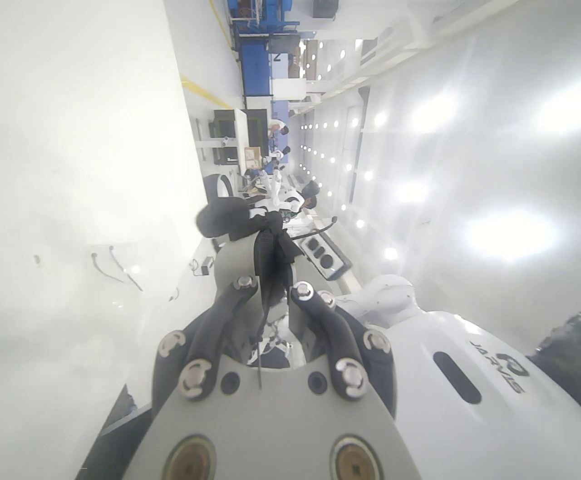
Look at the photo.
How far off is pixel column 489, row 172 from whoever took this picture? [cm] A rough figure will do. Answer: roughly 308 cm
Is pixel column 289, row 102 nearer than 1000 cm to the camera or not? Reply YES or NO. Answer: YES
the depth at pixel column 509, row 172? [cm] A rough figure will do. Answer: roughly 286 cm
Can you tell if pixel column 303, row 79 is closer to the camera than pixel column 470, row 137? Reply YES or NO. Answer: NO
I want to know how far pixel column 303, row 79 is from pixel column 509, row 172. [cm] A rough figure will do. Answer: roughly 503 cm
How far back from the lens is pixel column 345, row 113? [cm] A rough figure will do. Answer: roughly 604 cm
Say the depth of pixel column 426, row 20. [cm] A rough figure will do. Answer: roughly 363 cm
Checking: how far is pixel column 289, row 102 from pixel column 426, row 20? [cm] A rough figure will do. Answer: roughly 322 cm
